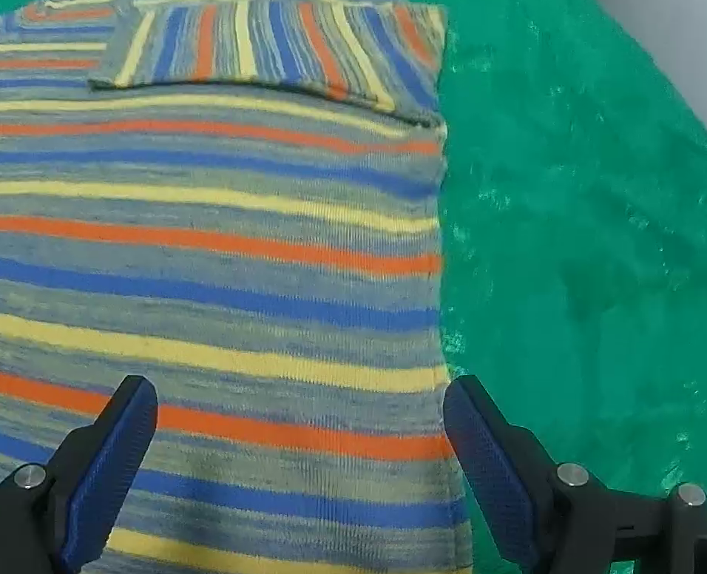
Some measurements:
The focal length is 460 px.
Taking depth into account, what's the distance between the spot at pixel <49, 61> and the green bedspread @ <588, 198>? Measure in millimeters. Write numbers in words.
Four hundred three millimetres
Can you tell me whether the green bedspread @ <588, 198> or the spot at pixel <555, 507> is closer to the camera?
The spot at pixel <555, 507>
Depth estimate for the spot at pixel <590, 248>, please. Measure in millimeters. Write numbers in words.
Two hundred thirty-six millimetres
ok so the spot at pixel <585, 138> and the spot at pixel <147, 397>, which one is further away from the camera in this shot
The spot at pixel <585, 138>
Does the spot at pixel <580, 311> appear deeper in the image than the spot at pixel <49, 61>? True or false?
False
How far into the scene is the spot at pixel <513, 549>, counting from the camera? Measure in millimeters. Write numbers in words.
Seventy-four millimetres
